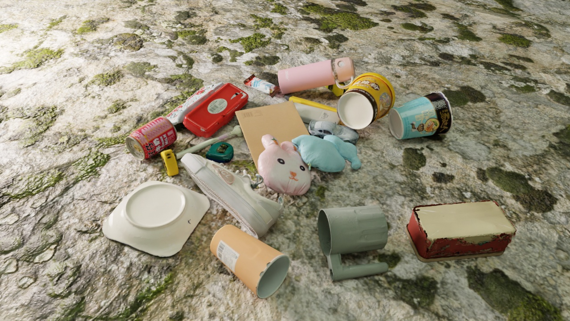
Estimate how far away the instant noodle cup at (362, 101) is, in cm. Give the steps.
Endpoints: (339, 117), (390, 82)
Physical size ≈ 14.9 cm
Size in pixels = √((390 − 339)² + (117 − 82)²) = 62 px
Focal length ≈ 410 px
Depth = focal length × physical size ÷ size in pixels = 410 × 14.9 ÷ 62 = 98.5 cm
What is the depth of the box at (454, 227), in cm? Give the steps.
Endpoints: (407, 234), (514, 226)
Physical size ≈ 19.3 cm
Size in pixels = √((514 − 407)² + (234 − 226)²) = 107 px
Depth = focal length × physical size ÷ size in pixels = 410 × 19.3 ÷ 107 = 74.0 cm
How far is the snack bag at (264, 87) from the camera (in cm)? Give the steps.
Endpoints: (246, 78), (277, 93)
Physical size ≈ 9.5 cm
Size in pixels = √((277 − 246)² + (93 − 78)²) = 34 px
Depth = focal length × physical size ÷ size in pixels = 410 × 9.5 ÷ 34 = 114.6 cm
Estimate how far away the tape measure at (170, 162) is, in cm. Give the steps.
Endpoints: (165, 149), (174, 175)
Physical size ≈ 5.7 cm
Size in pixels = √((174 − 165)² + (175 − 149)²) = 28 px
Depth = focal length × physical size ÷ size in pixels = 410 × 5.7 ÷ 28 = 83.5 cm
